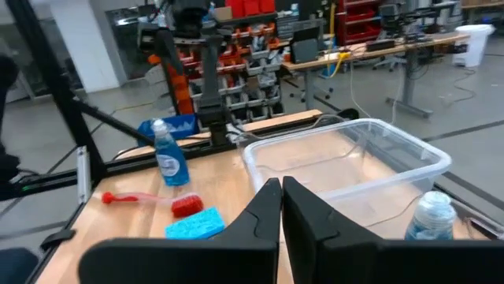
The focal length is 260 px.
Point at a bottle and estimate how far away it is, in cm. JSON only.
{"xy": [170, 158], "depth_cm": 60.8}
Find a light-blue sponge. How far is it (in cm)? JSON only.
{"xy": [201, 225], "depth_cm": 47.3}
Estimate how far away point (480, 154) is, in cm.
190.4
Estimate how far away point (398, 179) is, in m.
0.30
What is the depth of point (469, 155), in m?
1.91
